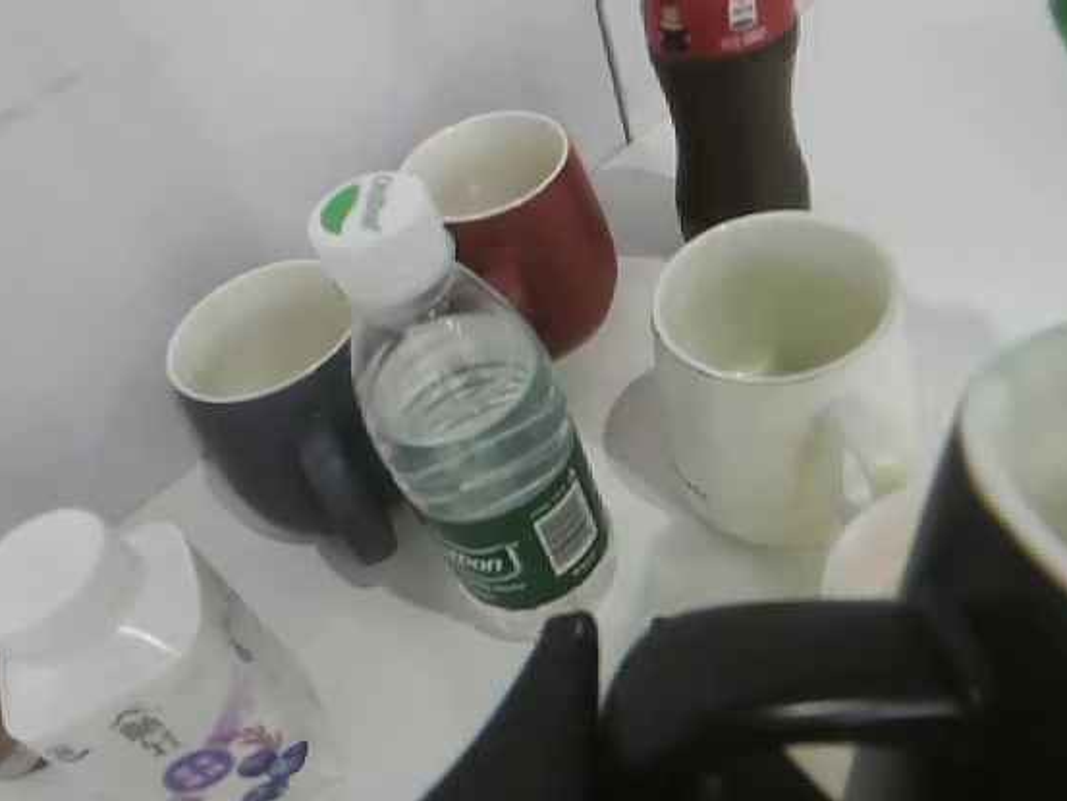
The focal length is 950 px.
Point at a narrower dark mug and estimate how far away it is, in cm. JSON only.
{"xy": [273, 396], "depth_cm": 33.5}
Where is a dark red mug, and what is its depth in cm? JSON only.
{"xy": [523, 220], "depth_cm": 39.3}
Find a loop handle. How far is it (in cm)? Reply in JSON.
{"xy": [792, 666], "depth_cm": 8.0}
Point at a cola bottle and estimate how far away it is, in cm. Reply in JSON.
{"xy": [734, 107], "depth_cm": 38.6}
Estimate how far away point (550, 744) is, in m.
0.09
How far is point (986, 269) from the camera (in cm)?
41.7
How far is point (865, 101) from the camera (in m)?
0.52
